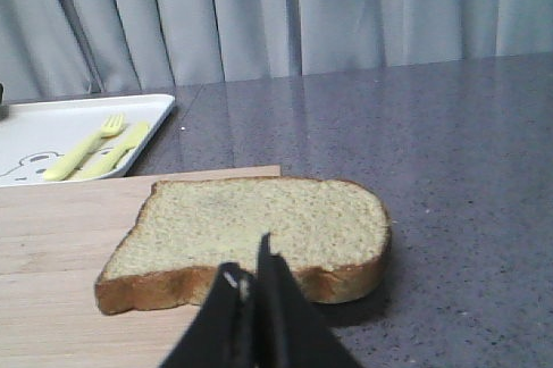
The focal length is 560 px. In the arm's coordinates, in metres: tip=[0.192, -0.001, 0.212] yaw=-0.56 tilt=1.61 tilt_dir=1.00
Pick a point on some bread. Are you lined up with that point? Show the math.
Bread: at (328, 225)
Spot straight below the gripper: below the image
Gap right in the image ~ 0.032 m
Gap up in the image ~ 0.164 m
Image right, in the arm's axes = (cos(yaw), sin(yaw)) = (cos(-0.56), sin(-0.56)) = (0.847, -0.531)
Image up, in the arm's axes = (-sin(yaw), cos(yaw)) = (0.531, 0.847)
Move = gap right * image right + gap up * image up = 0.032 * (0.847, -0.531) + 0.164 * (0.531, 0.847) = (0.114, 0.122) m
Target = tip + move = (0.192, -0.001) + (0.114, 0.122) = (0.306, 0.121) m
Distance to move = sqrt(0.114**2 + 0.122**2) = 0.167 m
Lined up (within 0.02 m)? 0.167 >= 0.02, so no
